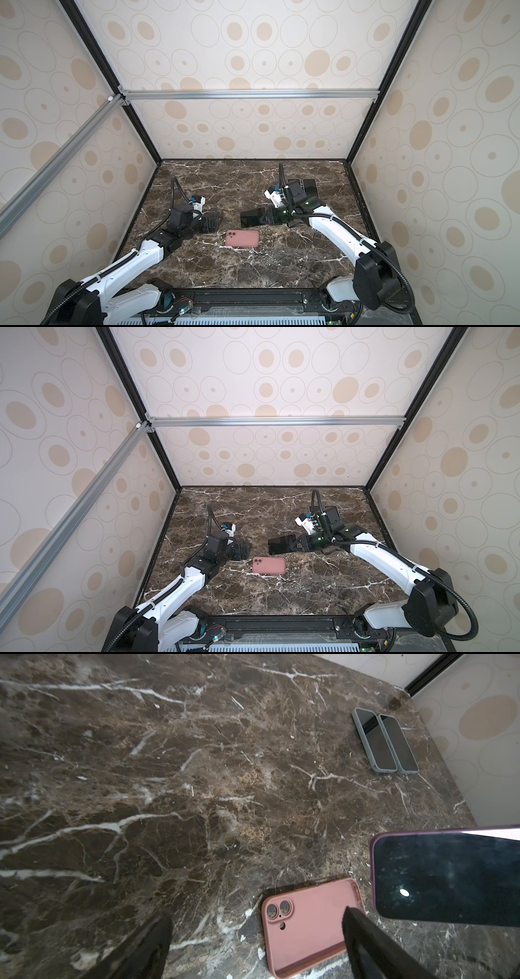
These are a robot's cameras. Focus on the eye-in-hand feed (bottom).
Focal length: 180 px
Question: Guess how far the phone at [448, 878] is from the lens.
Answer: 139 mm

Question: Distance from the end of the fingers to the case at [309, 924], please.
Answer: 159 mm

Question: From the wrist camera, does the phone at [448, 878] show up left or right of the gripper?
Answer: right

